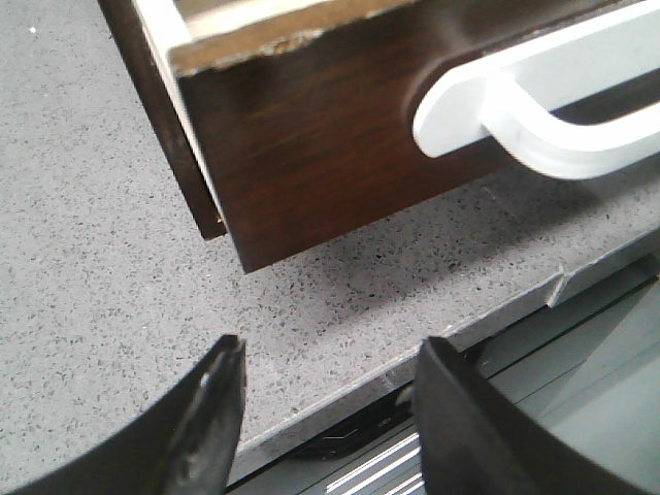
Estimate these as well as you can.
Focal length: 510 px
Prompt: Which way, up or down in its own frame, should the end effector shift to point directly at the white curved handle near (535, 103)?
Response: Up.

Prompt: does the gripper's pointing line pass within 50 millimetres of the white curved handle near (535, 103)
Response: No

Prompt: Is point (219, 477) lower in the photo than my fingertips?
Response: Yes.

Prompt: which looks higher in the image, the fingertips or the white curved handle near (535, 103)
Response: The white curved handle near (535, 103).

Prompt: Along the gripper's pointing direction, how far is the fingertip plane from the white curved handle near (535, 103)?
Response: 1.5 inches.

